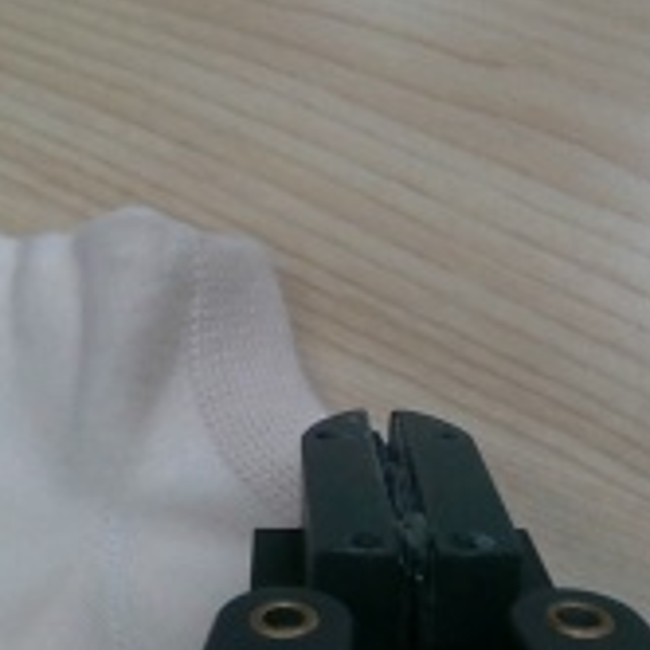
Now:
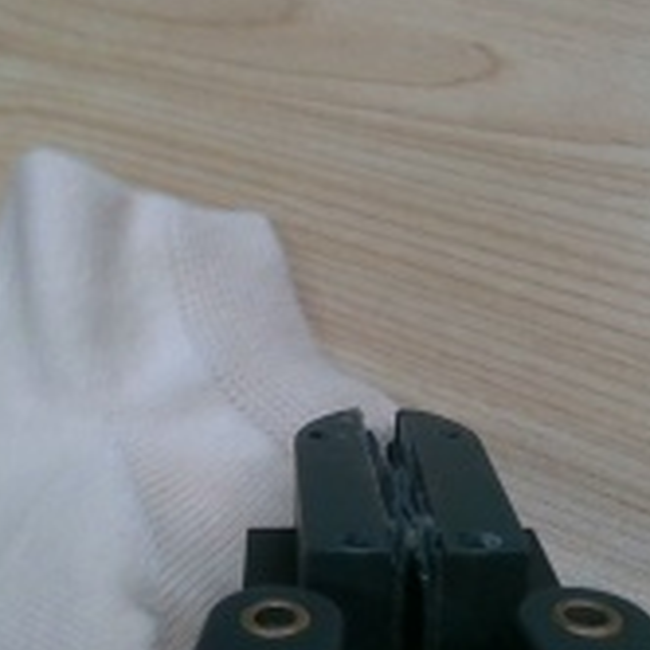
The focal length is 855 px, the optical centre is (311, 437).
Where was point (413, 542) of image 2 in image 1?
on the gripper
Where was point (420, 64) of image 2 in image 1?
out of view
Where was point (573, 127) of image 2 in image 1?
out of view
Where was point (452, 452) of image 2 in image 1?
on the gripper
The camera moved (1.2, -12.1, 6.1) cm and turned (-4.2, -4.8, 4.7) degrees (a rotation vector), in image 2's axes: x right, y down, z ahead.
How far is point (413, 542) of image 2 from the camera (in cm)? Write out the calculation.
Same point in image 1: it moves with the camera, so can't triangulate
Depth by eye ≈ 8.2 cm
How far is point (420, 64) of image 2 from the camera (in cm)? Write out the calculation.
Same point in image 1: out of view, so can't triangulate
Depth by eye ≈ 15.7 cm
